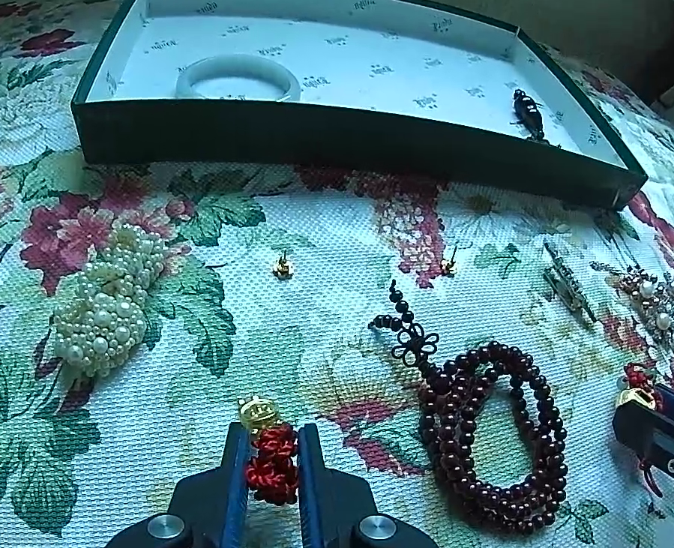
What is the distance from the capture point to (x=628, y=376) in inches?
6.92

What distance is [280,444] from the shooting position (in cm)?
11.8

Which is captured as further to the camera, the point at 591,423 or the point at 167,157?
the point at 167,157

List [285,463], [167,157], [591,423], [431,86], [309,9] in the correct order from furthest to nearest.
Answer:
[309,9] → [431,86] → [167,157] → [591,423] → [285,463]

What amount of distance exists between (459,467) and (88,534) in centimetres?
11.7

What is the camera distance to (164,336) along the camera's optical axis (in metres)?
0.152

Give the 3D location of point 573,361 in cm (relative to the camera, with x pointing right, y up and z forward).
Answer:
(10.9, -3.6, 18.8)

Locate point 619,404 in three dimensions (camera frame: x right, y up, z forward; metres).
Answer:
(0.122, -0.050, 0.165)

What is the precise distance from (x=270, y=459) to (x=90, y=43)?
0.314 metres

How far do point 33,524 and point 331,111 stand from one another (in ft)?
0.639

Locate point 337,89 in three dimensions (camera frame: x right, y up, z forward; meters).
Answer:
(0.003, 0.115, 0.273)

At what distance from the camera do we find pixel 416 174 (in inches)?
9.29

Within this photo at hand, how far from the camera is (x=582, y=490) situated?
0.495ft

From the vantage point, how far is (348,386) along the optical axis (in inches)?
6.17

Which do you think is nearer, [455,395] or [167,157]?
[455,395]

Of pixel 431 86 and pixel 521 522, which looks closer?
pixel 521 522

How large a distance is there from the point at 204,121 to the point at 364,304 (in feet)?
0.342

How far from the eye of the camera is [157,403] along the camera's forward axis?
13.6 cm

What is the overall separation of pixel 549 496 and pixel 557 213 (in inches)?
6.64

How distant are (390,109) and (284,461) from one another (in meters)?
0.223

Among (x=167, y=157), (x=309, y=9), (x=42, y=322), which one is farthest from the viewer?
(x=309, y=9)

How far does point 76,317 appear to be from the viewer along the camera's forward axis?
0.428ft

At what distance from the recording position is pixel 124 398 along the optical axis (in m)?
0.135
